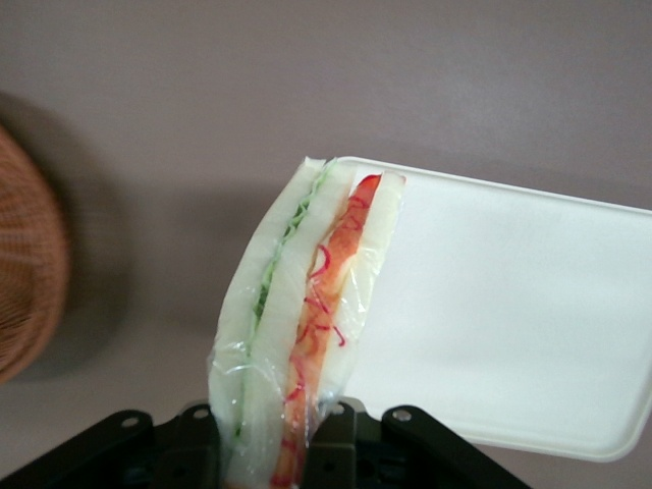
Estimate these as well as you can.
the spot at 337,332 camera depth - 0.119 meters
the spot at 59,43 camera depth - 0.343 meters
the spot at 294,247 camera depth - 0.131 meters
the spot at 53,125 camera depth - 0.359 meters
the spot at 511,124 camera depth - 0.352 meters
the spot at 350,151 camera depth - 0.361 meters
